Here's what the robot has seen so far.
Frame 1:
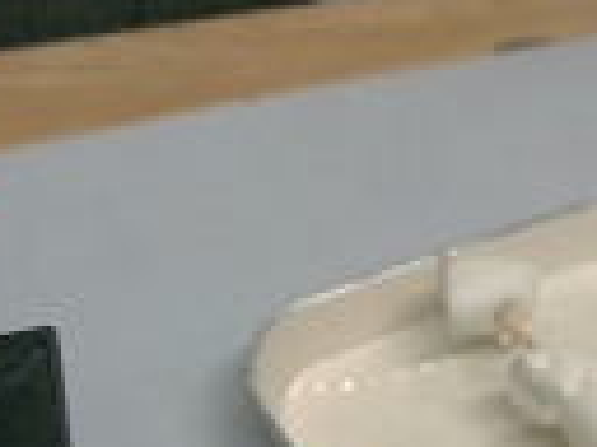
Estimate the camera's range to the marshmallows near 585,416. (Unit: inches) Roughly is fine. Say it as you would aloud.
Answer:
Nine inches.
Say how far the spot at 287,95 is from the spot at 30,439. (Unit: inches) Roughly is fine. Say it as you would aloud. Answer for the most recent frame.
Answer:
Twelve inches.
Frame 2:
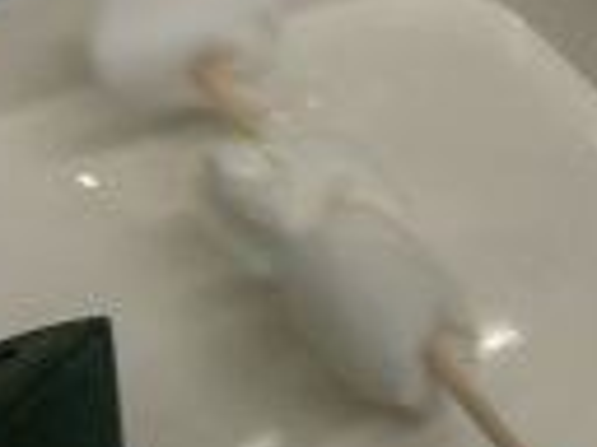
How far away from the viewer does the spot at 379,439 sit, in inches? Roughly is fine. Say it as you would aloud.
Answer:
Six inches.
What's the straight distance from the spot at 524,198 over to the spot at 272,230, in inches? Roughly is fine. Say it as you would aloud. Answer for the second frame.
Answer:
Two inches.
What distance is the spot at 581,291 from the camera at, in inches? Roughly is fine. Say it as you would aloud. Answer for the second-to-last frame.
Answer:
Twelve inches.
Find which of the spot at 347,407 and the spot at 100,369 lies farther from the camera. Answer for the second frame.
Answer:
The spot at 347,407.
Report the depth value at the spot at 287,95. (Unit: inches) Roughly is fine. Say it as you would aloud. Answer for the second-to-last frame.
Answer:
Fifteen inches.
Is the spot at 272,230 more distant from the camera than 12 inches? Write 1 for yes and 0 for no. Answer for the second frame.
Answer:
0
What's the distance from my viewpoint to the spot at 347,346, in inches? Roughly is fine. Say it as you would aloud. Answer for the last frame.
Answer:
Five inches.
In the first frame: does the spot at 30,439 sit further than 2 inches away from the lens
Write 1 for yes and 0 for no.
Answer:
1
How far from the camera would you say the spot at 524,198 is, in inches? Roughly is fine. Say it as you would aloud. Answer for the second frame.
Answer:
Seven inches.
